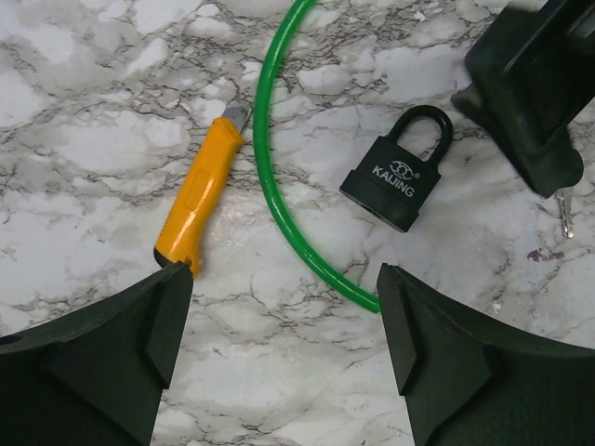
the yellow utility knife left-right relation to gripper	left
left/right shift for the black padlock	right: 69 millimeters
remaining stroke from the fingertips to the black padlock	101 millimeters
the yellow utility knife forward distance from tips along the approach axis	86 millimeters
